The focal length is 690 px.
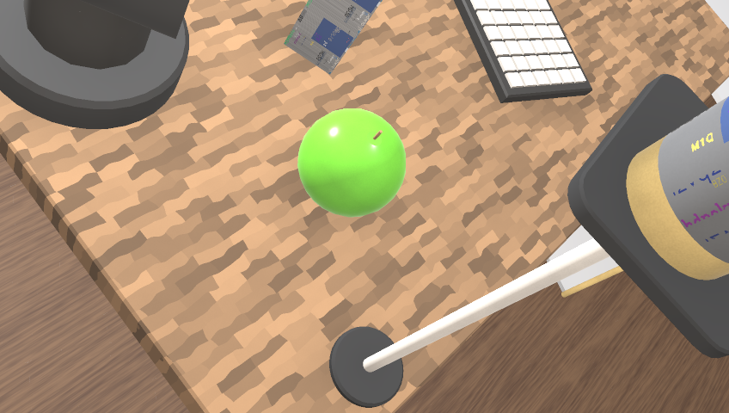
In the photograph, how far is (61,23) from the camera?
432mm

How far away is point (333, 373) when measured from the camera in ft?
1.590

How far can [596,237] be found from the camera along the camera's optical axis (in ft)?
0.787

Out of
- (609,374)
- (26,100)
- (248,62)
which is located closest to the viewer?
(26,100)

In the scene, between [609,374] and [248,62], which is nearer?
[248,62]

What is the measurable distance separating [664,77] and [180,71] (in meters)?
0.339

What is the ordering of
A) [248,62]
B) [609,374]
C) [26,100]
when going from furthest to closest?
[609,374] > [248,62] > [26,100]

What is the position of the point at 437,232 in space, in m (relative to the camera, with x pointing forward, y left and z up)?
(0.587, -0.062, -0.022)

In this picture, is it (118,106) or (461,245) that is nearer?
(118,106)

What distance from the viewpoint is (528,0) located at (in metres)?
0.758

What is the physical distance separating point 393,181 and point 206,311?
16.2 cm

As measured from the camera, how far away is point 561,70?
2.401 feet

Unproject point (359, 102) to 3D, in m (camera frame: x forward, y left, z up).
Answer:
(0.610, 0.004, 0.092)

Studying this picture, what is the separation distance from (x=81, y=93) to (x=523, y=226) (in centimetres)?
39.2

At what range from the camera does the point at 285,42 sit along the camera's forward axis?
59.5 cm

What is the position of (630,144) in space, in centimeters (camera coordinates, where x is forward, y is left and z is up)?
(26.1, -10.1, 2.3)

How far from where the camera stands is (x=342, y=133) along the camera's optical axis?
0.493 m

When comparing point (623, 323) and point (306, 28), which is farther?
point (623, 323)

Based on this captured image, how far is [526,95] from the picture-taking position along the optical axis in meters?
0.696

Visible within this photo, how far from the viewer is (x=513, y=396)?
165.1 cm

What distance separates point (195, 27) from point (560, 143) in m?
0.379

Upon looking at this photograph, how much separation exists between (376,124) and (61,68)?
0.721ft

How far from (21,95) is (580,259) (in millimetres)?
370
